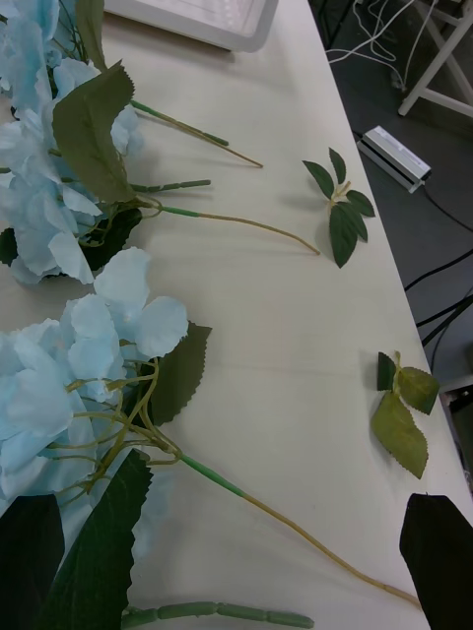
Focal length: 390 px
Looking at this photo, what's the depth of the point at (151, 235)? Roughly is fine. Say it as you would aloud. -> Thirty-five centimetres
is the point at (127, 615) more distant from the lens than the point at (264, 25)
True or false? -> False
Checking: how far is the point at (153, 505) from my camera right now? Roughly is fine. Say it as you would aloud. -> Twenty-four centimetres
